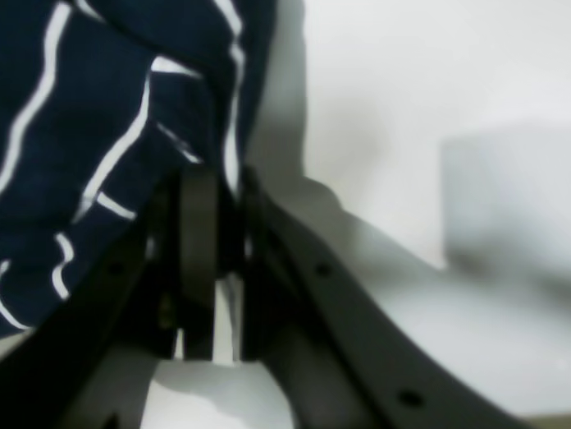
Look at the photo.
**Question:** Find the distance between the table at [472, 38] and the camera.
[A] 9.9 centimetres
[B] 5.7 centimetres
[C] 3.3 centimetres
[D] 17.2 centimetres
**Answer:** [A] 9.9 centimetres

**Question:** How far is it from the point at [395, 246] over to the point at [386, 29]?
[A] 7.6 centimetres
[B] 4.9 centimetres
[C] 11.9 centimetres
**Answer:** [B] 4.9 centimetres

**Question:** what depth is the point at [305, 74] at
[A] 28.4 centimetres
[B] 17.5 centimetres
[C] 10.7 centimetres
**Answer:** [C] 10.7 centimetres

